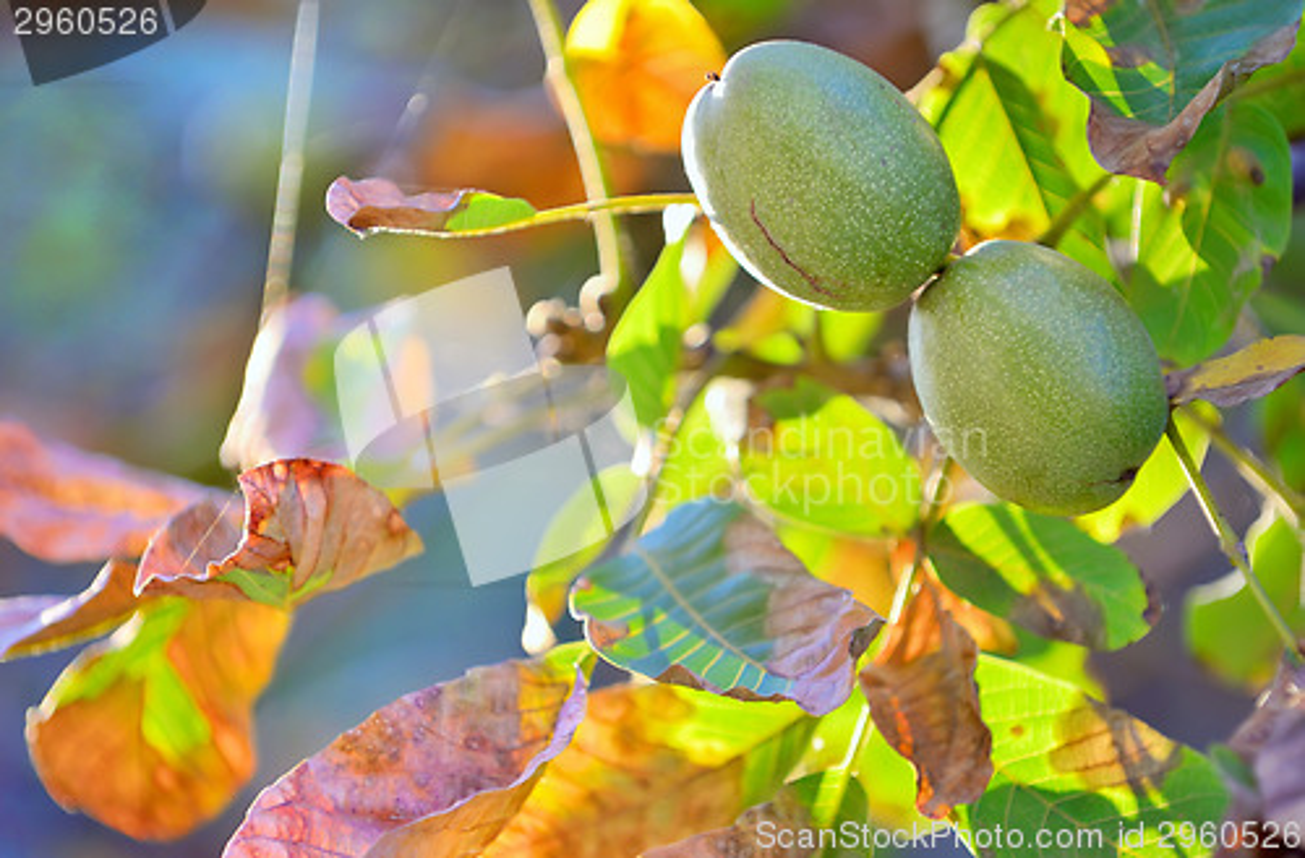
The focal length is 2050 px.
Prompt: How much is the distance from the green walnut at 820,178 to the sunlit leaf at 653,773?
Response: ~10.8cm

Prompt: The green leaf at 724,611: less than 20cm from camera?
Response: No

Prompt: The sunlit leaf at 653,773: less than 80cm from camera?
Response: Yes

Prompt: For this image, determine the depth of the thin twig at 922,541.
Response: ~37.6cm

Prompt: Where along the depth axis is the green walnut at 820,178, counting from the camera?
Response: ~31.7cm

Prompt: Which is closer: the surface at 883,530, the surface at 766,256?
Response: The surface at 766,256

